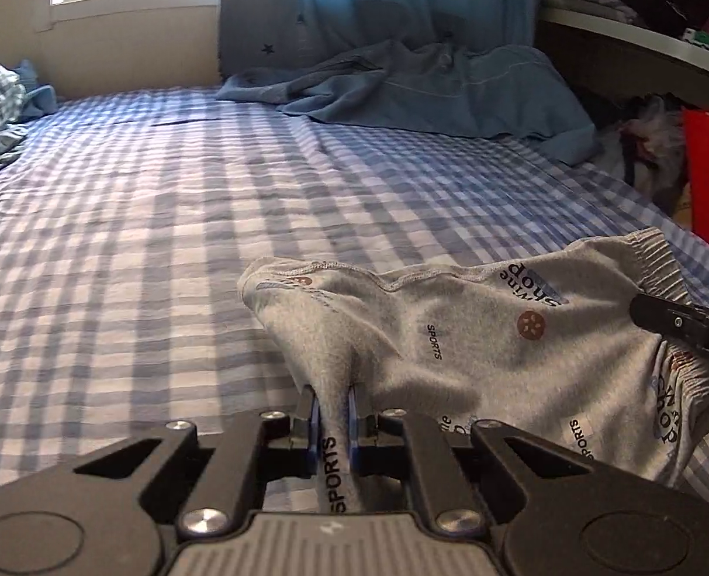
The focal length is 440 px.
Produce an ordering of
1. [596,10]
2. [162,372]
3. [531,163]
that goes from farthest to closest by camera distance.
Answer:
[596,10], [531,163], [162,372]

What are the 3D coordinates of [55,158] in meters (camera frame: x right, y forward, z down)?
(-0.480, 0.558, -0.211)

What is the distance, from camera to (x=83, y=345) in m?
0.280

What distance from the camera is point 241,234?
435 mm

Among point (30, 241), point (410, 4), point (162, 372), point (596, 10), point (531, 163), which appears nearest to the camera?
point (162, 372)

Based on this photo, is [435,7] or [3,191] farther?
[435,7]

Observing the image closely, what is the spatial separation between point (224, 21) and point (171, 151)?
0.551 metres

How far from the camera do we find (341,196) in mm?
543

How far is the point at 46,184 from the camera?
0.497m

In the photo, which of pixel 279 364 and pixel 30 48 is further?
pixel 30 48

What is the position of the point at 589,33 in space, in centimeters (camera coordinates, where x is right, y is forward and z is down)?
(76.7, 106.7, -81.3)

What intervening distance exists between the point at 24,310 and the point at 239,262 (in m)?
0.208

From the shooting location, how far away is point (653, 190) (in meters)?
0.820

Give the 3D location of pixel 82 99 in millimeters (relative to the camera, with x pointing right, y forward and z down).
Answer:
(-703, 889, -495)

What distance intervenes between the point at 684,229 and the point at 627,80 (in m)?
0.847

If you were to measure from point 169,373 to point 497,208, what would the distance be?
1.578 feet

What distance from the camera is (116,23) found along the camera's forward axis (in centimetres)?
86.0

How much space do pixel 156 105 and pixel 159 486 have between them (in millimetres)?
1004

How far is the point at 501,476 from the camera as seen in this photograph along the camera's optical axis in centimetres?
7.5

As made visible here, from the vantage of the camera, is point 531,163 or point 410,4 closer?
point 531,163

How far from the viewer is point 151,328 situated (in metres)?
0.308

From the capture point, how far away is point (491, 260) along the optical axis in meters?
0.458

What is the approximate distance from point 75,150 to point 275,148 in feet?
1.154
